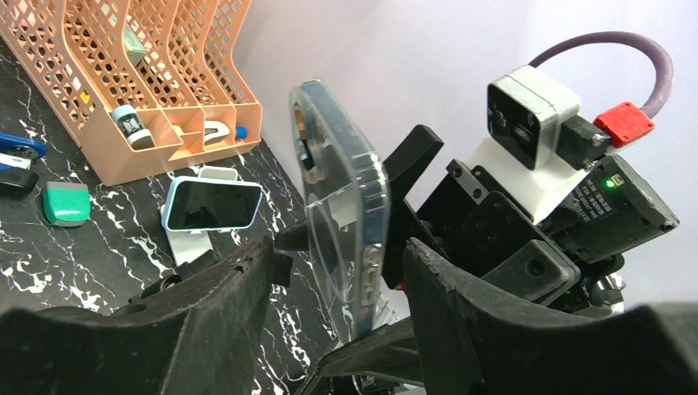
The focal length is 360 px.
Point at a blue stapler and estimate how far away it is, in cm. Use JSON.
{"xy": [22, 150], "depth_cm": 41.4}
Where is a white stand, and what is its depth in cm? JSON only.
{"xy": [190, 244], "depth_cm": 54.0}
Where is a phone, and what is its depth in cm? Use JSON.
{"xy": [209, 203], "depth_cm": 49.5}
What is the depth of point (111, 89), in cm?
56.3
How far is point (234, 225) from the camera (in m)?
0.548
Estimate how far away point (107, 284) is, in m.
0.432
